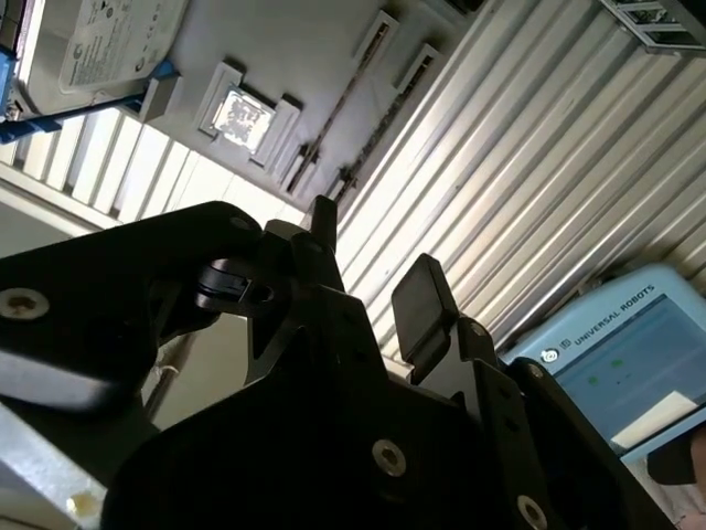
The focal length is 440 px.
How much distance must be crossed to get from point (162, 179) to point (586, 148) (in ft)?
1.134

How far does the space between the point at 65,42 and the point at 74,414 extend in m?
0.199

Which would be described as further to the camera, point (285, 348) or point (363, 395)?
point (285, 348)

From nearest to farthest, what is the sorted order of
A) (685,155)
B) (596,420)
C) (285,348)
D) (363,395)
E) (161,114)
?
(363,395), (285,348), (161,114), (685,155), (596,420)

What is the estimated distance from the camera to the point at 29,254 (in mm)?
71

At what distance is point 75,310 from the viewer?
0.067 m

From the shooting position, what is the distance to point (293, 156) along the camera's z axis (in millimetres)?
342

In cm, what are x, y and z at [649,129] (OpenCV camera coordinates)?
(23.3, -10.5, 33.8)

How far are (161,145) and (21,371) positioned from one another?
0.327 metres

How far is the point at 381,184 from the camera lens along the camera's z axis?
36.4 cm

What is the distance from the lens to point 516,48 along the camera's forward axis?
312 mm

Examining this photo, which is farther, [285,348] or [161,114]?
[161,114]

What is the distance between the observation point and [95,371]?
62 mm

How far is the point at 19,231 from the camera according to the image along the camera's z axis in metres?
0.398

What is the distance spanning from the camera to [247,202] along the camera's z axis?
1.220ft

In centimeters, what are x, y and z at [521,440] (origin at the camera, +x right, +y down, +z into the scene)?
(3.1, 3.2, 8.0)

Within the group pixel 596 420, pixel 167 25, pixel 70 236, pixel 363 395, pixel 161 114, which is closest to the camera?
pixel 363 395

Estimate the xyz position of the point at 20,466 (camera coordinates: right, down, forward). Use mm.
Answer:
(-47, 28, 61)

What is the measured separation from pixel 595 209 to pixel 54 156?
1.486 ft

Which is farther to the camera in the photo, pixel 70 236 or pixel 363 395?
pixel 70 236

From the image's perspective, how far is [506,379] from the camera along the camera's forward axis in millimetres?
97

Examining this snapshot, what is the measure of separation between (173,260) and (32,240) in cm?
40.8

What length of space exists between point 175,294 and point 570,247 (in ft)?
1.240
